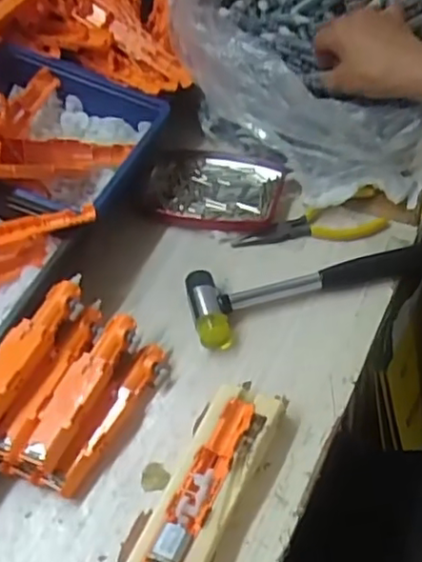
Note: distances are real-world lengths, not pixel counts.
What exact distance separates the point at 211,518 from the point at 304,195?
291 mm

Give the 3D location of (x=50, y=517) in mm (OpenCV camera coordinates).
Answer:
(-105, 156, 406)

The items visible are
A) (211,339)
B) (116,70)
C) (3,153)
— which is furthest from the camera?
(116,70)

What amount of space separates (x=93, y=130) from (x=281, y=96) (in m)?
0.17

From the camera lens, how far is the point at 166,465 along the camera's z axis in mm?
417

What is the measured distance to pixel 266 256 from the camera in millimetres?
511

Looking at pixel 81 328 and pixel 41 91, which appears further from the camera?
pixel 41 91

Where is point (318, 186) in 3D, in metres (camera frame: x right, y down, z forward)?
(0.093, -0.079, 0.537)

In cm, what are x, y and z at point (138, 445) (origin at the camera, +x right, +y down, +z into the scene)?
(-5.0, 11.6, 43.1)

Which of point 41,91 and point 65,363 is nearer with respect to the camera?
point 65,363

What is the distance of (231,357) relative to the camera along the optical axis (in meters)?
0.46

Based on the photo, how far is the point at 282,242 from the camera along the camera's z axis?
52.0cm

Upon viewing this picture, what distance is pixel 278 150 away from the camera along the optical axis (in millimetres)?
547

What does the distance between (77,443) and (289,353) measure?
0.16 meters

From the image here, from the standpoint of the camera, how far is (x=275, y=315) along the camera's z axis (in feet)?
1.57

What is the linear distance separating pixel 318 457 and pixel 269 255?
17.9 cm

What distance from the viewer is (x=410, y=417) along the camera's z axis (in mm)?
996

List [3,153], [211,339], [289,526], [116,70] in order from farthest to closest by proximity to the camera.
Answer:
1. [116,70]
2. [3,153]
3. [211,339]
4. [289,526]

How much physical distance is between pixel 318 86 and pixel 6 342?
34.8cm

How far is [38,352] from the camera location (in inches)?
16.85

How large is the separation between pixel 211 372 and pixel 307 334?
79 millimetres

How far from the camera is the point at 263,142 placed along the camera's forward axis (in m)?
0.55

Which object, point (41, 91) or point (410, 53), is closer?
point (410, 53)
